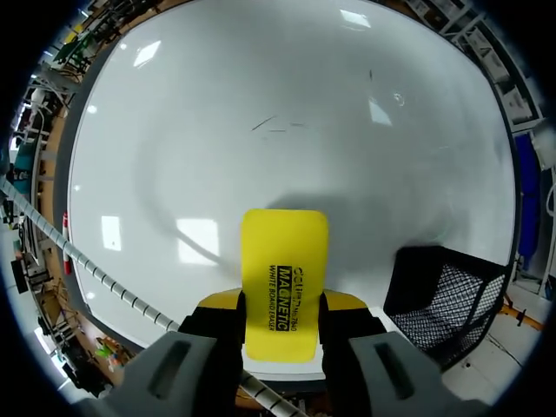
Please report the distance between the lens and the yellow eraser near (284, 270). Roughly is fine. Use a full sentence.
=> Along the camera's viewing axis, the yellow eraser near (284, 270) is 0.09 m out.
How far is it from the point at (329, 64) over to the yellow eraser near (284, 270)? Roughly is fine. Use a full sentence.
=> A string stretched from the point at (329, 64) to the yellow eraser near (284, 270) would measure 0.19 m.
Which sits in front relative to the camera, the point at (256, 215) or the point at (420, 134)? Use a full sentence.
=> Of the point at (256, 215) and the point at (420, 134), the lower depth value goes to the point at (256, 215).
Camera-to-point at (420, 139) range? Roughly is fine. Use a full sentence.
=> The distance between the camera and the point at (420, 139) comes out to 0.14 m.
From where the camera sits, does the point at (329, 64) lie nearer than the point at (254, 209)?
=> No.
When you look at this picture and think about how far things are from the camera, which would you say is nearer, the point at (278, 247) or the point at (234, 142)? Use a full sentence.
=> Of the point at (278, 247) and the point at (234, 142), nearest the camera position is the point at (278, 247).
